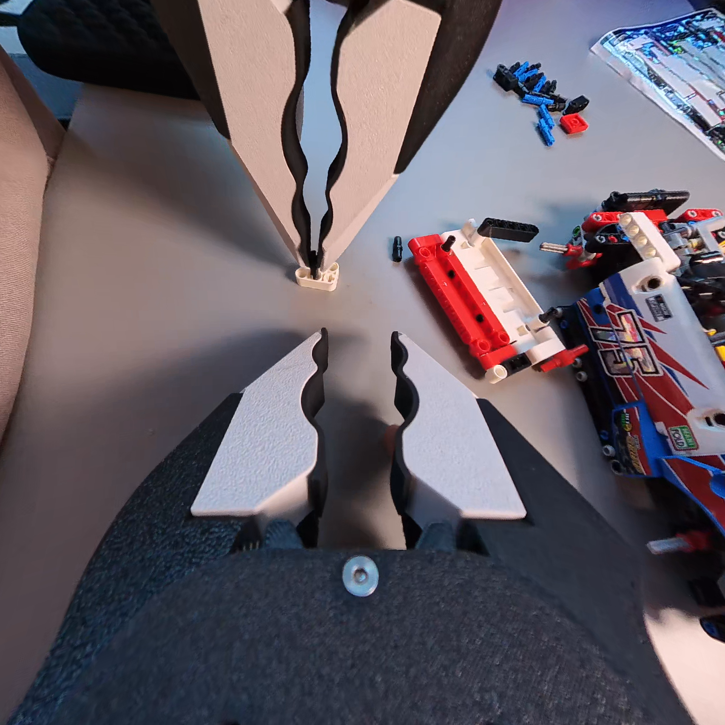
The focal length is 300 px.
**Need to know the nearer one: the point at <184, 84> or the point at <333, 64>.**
the point at <333, 64>

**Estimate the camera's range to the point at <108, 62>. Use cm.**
21.1 cm

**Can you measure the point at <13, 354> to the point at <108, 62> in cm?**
21.4 cm

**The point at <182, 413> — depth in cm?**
15.0 cm

